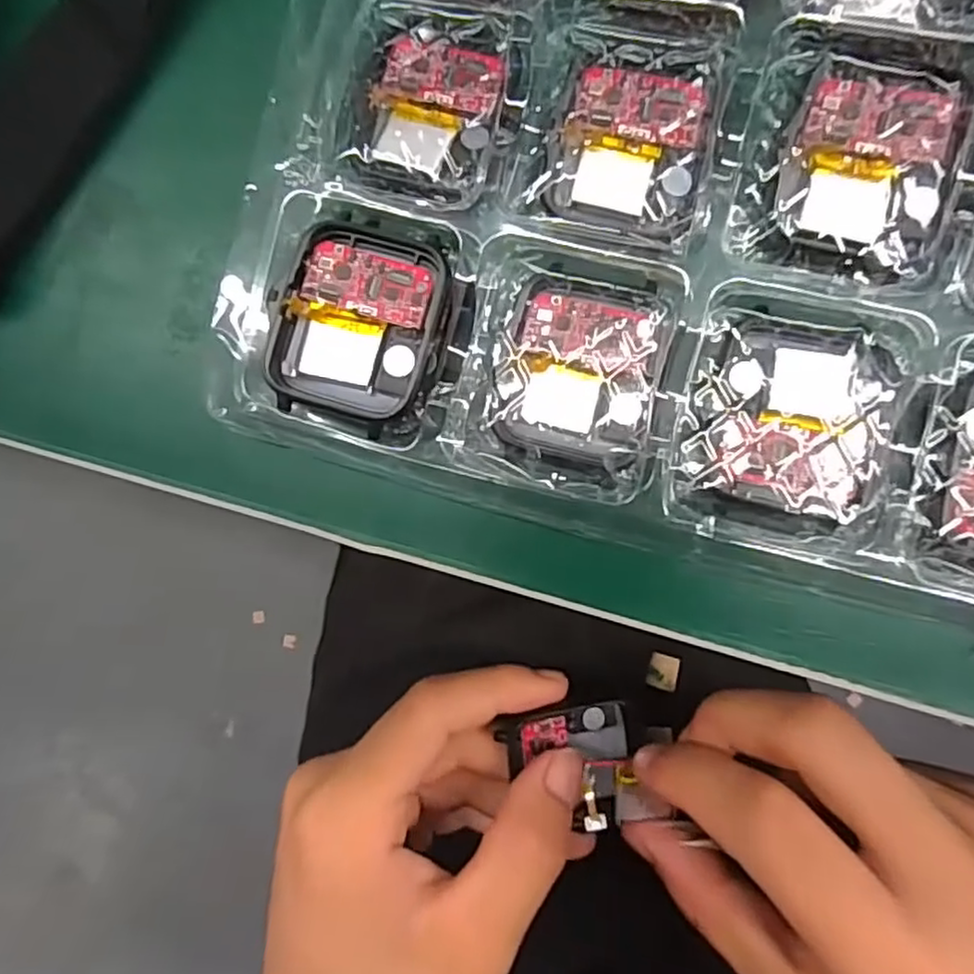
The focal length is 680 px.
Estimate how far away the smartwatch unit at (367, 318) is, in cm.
16.2
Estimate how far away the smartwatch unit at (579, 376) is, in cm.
15.9
